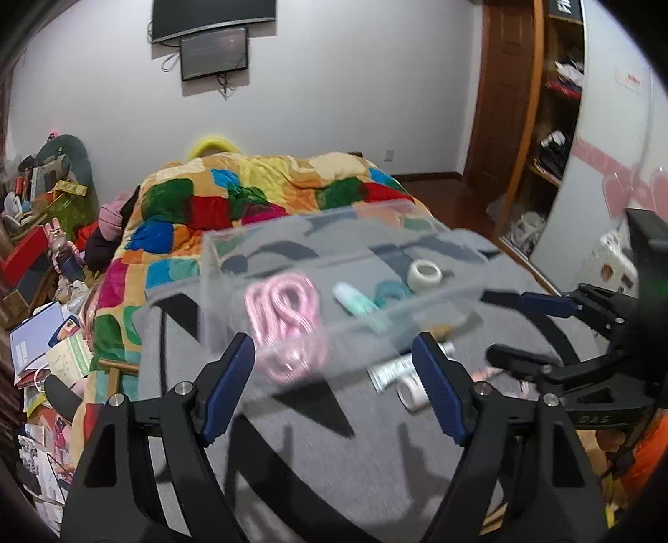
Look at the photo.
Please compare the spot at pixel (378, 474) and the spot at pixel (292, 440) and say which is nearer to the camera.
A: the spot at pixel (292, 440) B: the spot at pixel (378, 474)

B

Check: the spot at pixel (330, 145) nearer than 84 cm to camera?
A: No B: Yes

A

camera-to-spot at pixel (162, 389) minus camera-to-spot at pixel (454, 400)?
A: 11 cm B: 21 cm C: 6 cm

A

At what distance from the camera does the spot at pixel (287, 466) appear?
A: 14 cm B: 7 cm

A

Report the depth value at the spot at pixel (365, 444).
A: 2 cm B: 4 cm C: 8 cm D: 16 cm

D

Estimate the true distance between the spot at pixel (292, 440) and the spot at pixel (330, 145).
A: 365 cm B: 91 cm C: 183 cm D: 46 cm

C

